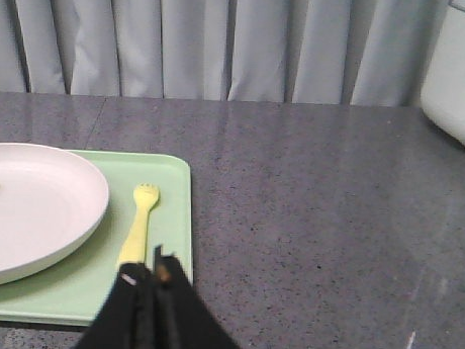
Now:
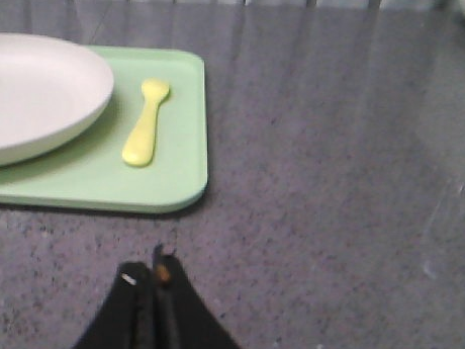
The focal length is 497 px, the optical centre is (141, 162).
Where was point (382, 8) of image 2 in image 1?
[353, 105]
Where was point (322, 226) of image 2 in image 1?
[296, 341]
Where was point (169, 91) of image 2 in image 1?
[158, 197]
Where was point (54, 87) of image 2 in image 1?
[54, 194]
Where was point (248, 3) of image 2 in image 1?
[230, 99]
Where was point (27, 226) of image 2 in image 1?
[31, 344]
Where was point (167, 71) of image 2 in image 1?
[156, 175]
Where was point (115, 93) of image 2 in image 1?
[110, 199]
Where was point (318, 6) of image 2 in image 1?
[294, 103]
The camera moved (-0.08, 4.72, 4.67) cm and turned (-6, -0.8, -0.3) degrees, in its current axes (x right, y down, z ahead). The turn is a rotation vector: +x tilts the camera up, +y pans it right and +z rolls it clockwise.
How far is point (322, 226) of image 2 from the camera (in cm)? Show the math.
Same point in image 1: (296, 341)
Lens distortion: small
Without the rotation = (296, 341) rotated by (6, 0.8, 0.3) degrees = (298, 286)
Parallax in y = 286 - 226 = 60 px
Pixels from centre = 286 - 162 = 124 px
Depth = (focal length * move down - pixels from centre * move ahead) / parallax = (497 * 4.72 - 124 * 4.67) / 60 = (2345.84 - 579.08) / 60 = 1766.76 / 60 = 29.4 cm
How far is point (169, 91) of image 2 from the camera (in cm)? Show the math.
Same point in image 1: (158, 197)
Lens distortion: small
Without the rotation = (158, 197) rotated by (6, 0.8, 0.3) degrees = (165, 145)
Parallax in y = 145 - 91 = 54 px
Pixels from centre = 145 - 162 = -17 px
Depth = (focal length * move down - pixels from centre * move ahead) / parallax = (497 * 4.72 - (-17) * 4.67) / 54 = (2345.84 - (-79.39)) / 54 = 2425.23 / 54 = 44.9 cm
